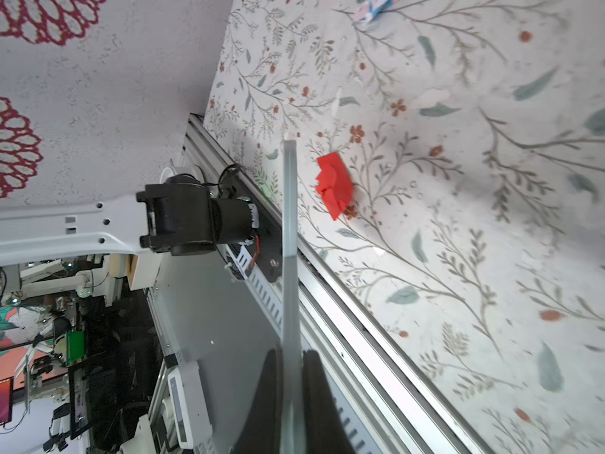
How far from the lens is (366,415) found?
270 millimetres

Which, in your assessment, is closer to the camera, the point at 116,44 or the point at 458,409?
the point at 458,409

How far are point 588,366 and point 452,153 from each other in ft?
0.507

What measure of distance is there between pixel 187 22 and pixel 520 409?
2.182 feet

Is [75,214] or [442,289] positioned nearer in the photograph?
[442,289]

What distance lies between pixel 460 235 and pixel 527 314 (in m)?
0.064

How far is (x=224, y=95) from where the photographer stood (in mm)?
455

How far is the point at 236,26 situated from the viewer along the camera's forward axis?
42.1 cm

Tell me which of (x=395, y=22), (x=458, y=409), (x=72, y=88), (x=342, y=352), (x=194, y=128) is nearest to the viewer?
(x=458, y=409)

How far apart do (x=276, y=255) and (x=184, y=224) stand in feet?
0.407

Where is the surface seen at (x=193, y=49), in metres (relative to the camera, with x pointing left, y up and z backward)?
(0.218, 0.330, -0.492)

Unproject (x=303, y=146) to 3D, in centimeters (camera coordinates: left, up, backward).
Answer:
(-0.1, 9.6, -32.4)

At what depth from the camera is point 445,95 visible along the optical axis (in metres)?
0.213

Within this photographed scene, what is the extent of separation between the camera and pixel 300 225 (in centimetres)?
33.1

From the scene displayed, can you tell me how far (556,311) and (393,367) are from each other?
0.134 meters

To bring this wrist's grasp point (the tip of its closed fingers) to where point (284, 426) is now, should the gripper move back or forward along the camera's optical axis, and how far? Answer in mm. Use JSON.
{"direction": "back", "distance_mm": 22}

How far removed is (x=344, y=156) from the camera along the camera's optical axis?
28.2cm

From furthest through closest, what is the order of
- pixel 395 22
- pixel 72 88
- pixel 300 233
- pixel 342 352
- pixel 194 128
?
1. pixel 194 128
2. pixel 72 88
3. pixel 300 233
4. pixel 342 352
5. pixel 395 22

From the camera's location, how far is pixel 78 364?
178.3 cm

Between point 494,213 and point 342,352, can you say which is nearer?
point 494,213

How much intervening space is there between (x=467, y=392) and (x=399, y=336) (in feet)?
0.197

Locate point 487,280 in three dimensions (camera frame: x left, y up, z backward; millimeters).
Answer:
(-140, -38, -198)

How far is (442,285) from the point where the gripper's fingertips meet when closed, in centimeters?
17.3

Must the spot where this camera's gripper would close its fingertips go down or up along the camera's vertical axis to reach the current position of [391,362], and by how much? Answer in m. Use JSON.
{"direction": "down", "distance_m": 0.075}

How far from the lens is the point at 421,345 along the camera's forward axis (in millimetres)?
233

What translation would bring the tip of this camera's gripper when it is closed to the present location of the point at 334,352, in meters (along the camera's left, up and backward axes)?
(-0.041, -0.086, -0.201)

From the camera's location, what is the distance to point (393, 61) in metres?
0.242
